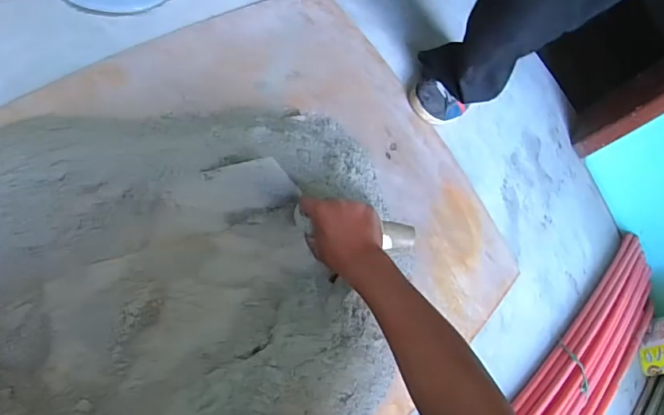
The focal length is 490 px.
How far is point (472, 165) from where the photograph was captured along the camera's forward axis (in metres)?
0.963

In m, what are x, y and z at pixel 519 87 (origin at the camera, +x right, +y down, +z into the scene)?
(0.518, -0.312, 1.204)

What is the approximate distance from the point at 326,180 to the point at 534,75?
92.8 cm

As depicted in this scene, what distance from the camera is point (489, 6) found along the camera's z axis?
743mm

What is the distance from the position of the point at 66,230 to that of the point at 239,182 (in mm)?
215

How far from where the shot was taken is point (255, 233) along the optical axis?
64.5cm

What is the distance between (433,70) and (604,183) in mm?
752

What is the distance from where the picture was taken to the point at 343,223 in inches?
21.36

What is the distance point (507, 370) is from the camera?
0.844 metres

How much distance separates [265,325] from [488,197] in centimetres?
57.2

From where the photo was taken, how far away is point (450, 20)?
42.75 inches

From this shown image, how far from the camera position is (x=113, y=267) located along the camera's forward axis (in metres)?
0.533

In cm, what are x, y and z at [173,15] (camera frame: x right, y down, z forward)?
(-23.7, -31.8, 72.6)

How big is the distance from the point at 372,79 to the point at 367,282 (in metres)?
0.499

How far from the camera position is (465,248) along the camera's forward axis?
2.848ft

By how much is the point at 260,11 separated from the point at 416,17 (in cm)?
40.4

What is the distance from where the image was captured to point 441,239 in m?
0.843

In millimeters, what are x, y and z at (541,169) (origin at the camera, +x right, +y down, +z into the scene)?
(528, -99, 1127)
